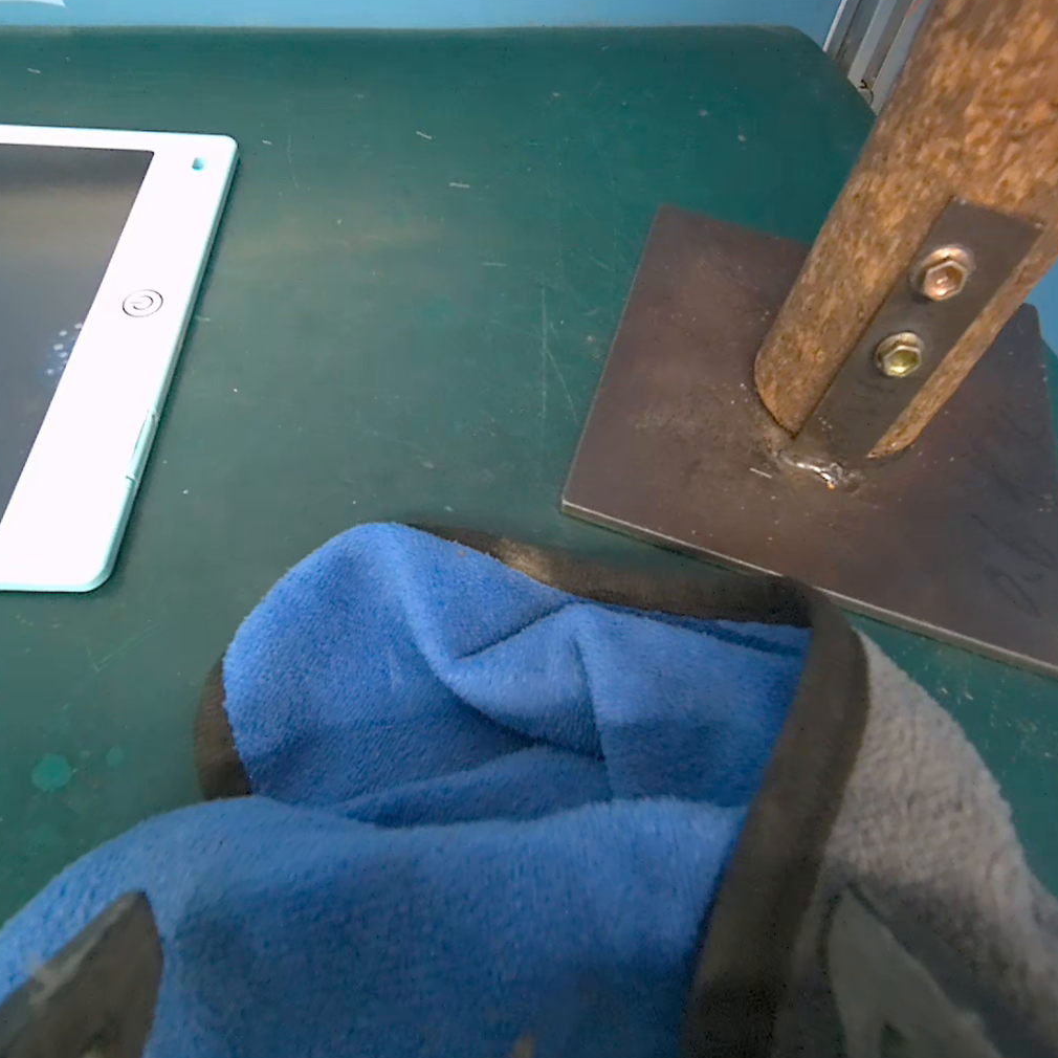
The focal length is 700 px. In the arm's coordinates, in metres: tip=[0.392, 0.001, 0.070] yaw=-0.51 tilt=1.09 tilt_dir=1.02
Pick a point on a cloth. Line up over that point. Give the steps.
Cloth: at (510, 755)
Where the gripper would land: (463, 989)
Gap right in the image ~ 0.009 m
Gap up in the image ~ 0.041 m
Image right, in the arm's axes = (cos(yaw), sin(yaw)) = (cos(-0.51), sin(-0.51)) = (0.873, -0.488)
Image up, in the arm's axes = (-sin(yaw), cos(yaw)) = (0.488, 0.873)
Move = gap right * image right + gap up * image up = 0.009 * (0.873, -0.488) + 0.041 * (0.488, 0.873) = (0.028, 0.031) m
Goal = tip + move = (0.392, 0.001) + (0.028, 0.031) = (0.420, 0.032) m
Length of the move = sqrt(0.028**2 + 0.031**2) = 0.042 m
Lined up before moving (within 0.02 m)? 0.042 >= 0.02, so no
